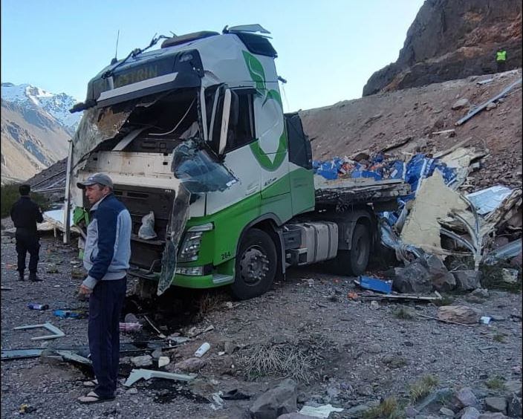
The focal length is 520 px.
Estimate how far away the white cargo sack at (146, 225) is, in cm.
565.2
